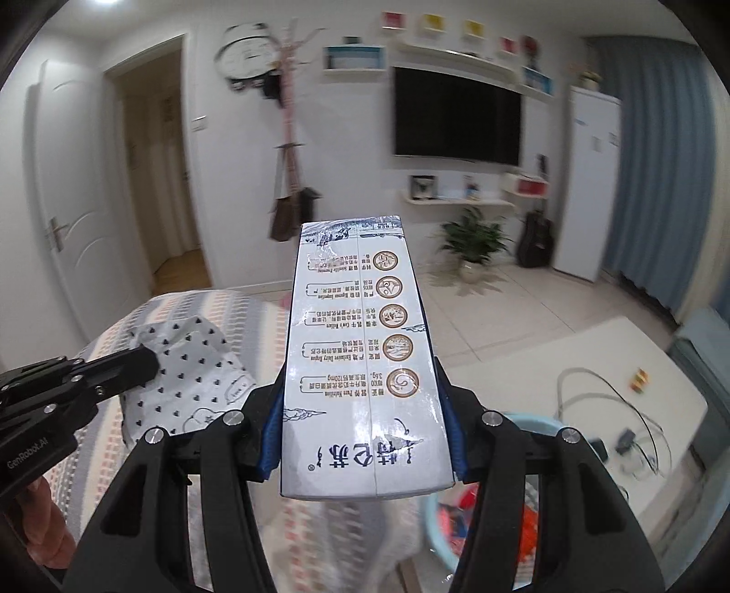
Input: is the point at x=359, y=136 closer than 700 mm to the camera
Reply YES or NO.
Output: NO
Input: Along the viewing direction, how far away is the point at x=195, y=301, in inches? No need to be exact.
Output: It's 18 in away.
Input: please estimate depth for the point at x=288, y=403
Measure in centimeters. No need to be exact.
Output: About 8 cm.
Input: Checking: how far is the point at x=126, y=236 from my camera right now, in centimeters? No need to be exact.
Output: 166 cm, roughly.
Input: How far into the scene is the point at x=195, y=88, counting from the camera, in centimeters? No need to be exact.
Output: I'd estimate 119 cm.
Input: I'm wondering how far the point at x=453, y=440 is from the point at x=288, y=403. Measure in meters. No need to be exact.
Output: Looks like 0.05 m.
